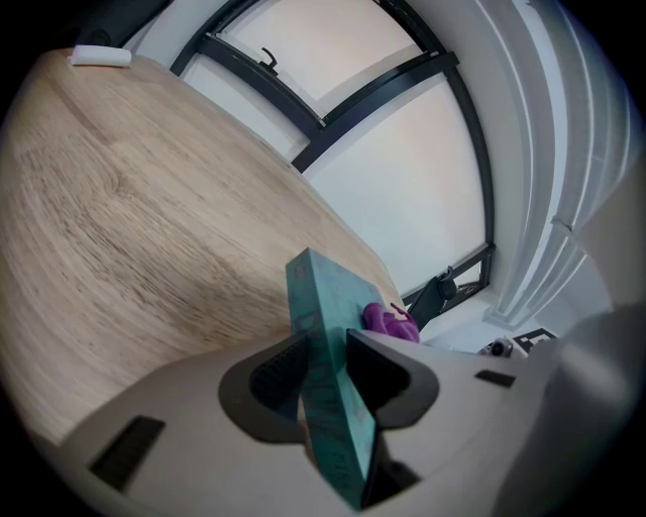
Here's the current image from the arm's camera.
Tell me how far into the scene pixel column 356, row 238 sits, measured from the camera. 53.5 centimeters
Guess how far pixel column 356, row 343 is from the lens. 8.4 centimeters
Quick one: depth of pixel column 309, row 352? 9.5 centimeters
Of the two, pixel column 427, row 134 and pixel column 405, row 277, which is closest to the camera? pixel column 427, row 134
Compute the depth of pixel column 254, row 319 in camera coordinates. 10.0 centimeters
